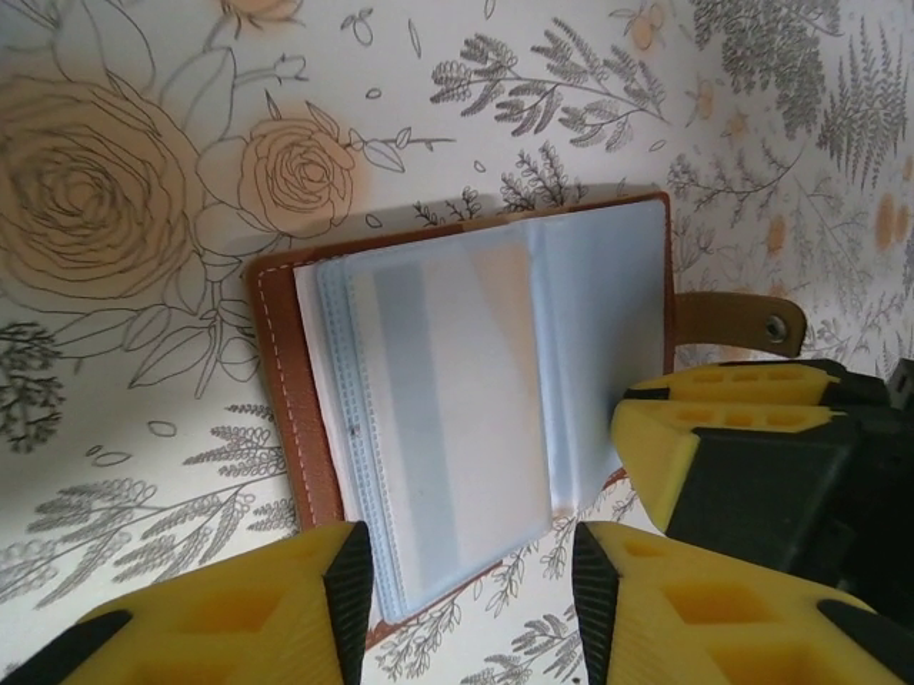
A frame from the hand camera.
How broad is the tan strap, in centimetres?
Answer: The tan strap measures 1.9 cm across.
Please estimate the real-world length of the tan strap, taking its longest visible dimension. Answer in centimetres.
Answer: At its longest, the tan strap measures roughly 4.5 cm.
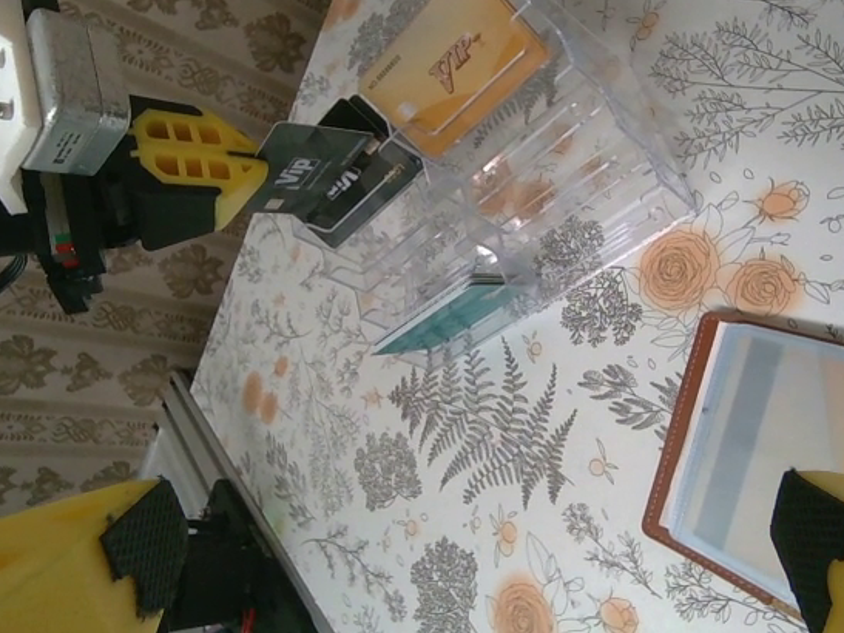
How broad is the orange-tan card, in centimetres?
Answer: The orange-tan card measures 5.7 cm across.
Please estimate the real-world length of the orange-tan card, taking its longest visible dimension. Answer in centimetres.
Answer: At its longest, the orange-tan card measures roughly 8.8 cm.
